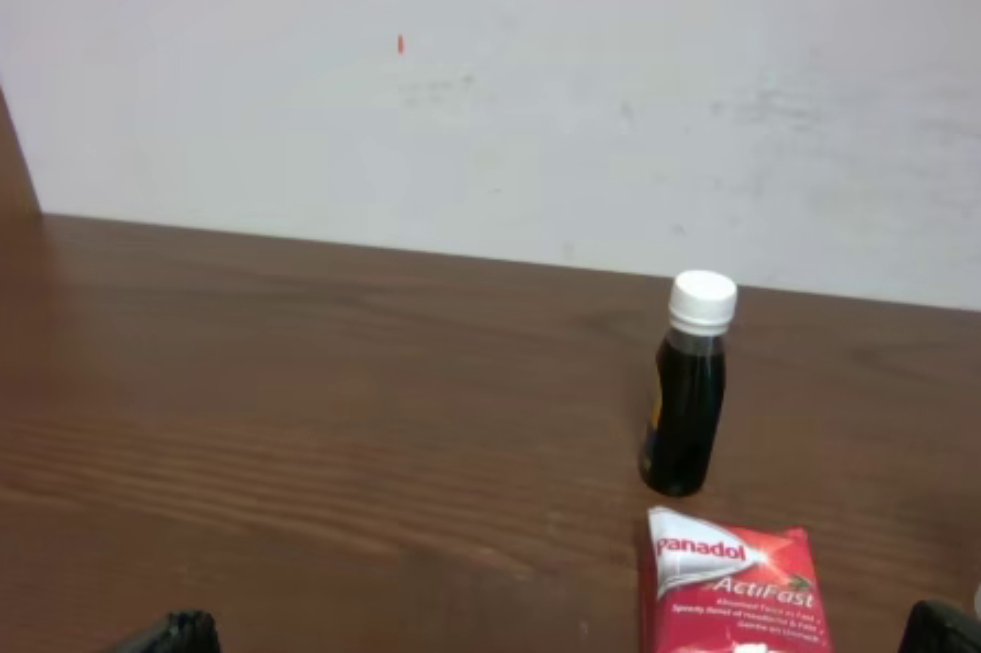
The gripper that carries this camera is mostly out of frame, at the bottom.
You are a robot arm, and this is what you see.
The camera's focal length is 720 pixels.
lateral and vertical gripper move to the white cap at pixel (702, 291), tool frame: Right: 7.1 cm and down: 2.9 cm
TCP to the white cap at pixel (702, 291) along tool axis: 23.8 cm
